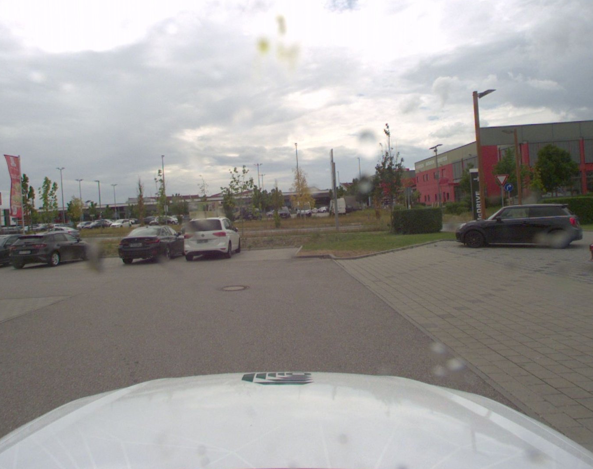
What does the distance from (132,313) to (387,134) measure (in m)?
19.7

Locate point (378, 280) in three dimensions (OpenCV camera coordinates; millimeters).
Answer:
(1760, 979, 9489)

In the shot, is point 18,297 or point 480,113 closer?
point 18,297

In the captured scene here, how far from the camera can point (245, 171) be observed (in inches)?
957

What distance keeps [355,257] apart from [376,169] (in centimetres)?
1213

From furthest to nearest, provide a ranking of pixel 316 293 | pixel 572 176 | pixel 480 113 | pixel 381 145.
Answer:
pixel 572 176 > pixel 381 145 > pixel 480 113 > pixel 316 293

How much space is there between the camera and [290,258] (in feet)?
49.3

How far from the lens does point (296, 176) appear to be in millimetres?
53640

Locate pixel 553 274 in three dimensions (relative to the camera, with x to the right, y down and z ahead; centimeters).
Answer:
(535, 80, 932)

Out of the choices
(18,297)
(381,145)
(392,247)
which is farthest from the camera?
(381,145)

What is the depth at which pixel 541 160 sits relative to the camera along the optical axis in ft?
180

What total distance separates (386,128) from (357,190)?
181ft

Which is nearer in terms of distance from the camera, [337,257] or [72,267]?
[337,257]

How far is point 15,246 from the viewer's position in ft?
54.3

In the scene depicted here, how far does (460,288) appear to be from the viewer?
817 centimetres

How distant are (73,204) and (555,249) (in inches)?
2350

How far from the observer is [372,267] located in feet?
37.5

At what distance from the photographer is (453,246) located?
1599cm

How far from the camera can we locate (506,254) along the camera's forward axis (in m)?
13.0

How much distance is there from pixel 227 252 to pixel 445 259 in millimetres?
7997

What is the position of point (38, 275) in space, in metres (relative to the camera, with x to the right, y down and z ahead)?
(-8.71, 1.37, 13.82)

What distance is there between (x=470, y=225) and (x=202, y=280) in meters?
9.94

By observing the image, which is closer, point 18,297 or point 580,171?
point 18,297
